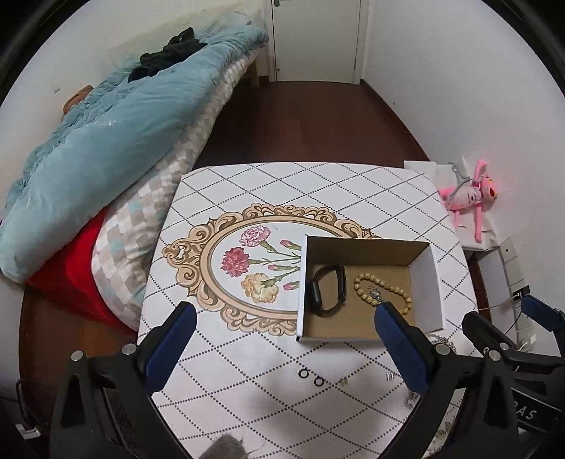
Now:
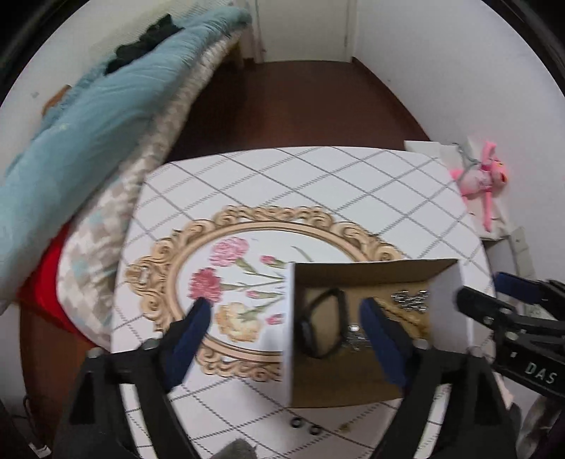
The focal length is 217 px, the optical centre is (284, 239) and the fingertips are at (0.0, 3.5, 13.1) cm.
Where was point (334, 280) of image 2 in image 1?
[336, 257]
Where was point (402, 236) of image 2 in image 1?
[389, 231]
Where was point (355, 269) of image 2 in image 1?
[351, 244]
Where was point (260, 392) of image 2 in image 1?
[275, 345]
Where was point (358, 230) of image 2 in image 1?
[355, 225]
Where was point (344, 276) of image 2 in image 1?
[343, 254]
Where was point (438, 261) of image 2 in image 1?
[413, 243]
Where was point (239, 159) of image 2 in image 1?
[263, 168]
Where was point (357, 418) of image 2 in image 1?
[354, 373]
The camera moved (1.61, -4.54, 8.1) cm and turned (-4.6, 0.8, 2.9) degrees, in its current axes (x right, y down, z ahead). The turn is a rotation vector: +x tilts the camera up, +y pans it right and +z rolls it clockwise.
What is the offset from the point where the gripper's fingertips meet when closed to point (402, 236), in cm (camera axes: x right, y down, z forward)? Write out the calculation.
Match in image 1: (389, 231)
Lens distortion: large, but it has little effect on this depth
Corrected for the turn = (389, 231) rotated by (4.6, -0.8, -2.9) degrees = (385, 208)
Disparity in y = 208 - 236 = -28 px
Pixels from centre = 208 - 239 = -31 px
Depth = (focal length * move down - pixels from centre * move ahead) / disparity = (217 * (-4.54) - (-31) * 8.1) / (-28) = (-985.18 - (-251.1)) / (-28) = -734.08 / (-28) = 26.2 cm
Right of the camera: about 16.0 cm
Down from the camera: about -0.4 cm
From the fingertips = (right, down, depth) - fingertips = (16.0, -0.4, 26.2) - (0.0, 3.5, 13.1) = (16.0, -3.9, 13.1) cm
If I closed now, would that point be between the fingertips? no
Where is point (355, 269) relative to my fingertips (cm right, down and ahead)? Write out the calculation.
Match in image 1: (351, 244)
Lens distortion: small
Corrected for the turn = (351, 244) rotated by (4.6, -0.8, -2.9) degrees = (348, 223)
Disparity in y = 223 - 269 = -46 px
Pixels from centre = 223 - 239 = -16 px
Depth = (focal length * move down - pixels from centre * move ahead) / disparity = (217 * (-4.54) - (-16) * 8.1) / (-46) = (-985.18 - (-129.6)) / (-46) = -855.58 / (-46) = 18.6 cm
Right of the camera: about 6.4 cm
Down from the camera: about 2.7 cm
From the fingertips = (right, down, depth) - fingertips = (6.4, 2.7, 18.6) - (0.0, 3.5, 13.1) = (6.4, -0.8, 5.5) cm
If I closed now, would that point be between the fingertips? no
